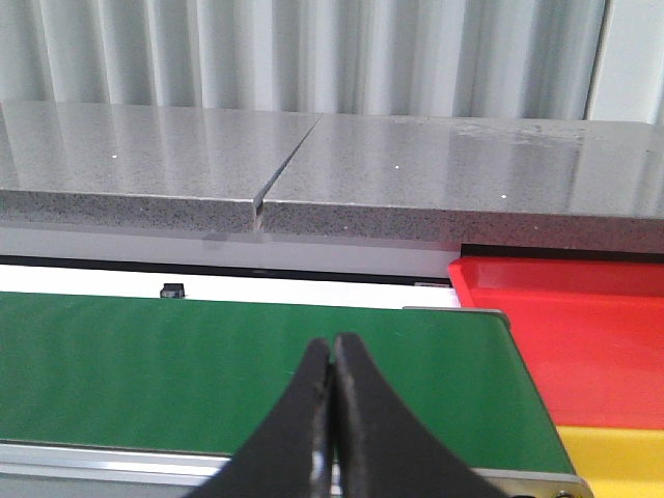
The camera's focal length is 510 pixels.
### Up or down from the gripper's aim in the wrist cam: how far to the yellow tray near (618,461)?
17.6 centimetres down

### If the gripper moves 40 centimetres in the direction it points, is it still short of the yellow tray, or not? (Y/N)
N

### Sideways move to line up with the yellow tray, please.
17.9 centimetres right

